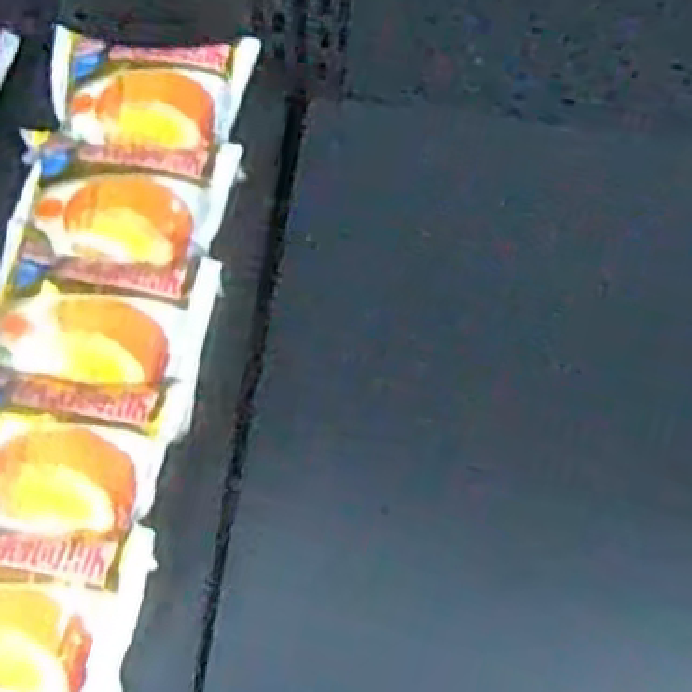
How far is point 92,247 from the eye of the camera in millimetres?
513

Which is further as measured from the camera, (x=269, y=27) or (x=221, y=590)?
(x=269, y=27)

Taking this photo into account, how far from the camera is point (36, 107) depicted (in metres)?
0.557

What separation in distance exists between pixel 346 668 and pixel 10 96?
31.9 cm

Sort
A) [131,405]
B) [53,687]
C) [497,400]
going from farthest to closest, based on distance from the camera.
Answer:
[497,400]
[131,405]
[53,687]

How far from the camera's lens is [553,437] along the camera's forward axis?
52.3 cm

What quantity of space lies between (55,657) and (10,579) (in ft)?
0.112

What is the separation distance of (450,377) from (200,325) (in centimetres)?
11.6

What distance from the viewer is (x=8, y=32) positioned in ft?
1.866

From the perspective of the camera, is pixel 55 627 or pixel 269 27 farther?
pixel 269 27

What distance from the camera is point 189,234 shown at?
0.514 m

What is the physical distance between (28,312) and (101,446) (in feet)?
0.253

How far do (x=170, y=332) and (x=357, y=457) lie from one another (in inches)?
3.90

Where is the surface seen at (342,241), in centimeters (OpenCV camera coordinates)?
(-0.2, -4.9, 53.6)

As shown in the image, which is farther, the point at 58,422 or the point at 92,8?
the point at 92,8

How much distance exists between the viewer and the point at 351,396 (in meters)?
0.516

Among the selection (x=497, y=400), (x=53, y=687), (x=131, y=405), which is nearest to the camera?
(x=53, y=687)

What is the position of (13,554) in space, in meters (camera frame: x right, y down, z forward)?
(-0.128, 0.081, 0.434)

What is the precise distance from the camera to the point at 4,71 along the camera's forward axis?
1.850ft

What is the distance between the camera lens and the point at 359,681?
0.487m

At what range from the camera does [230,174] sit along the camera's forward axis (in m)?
0.531

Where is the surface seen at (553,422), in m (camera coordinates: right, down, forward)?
(0.092, 0.034, 0.525)

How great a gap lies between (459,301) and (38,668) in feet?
0.803
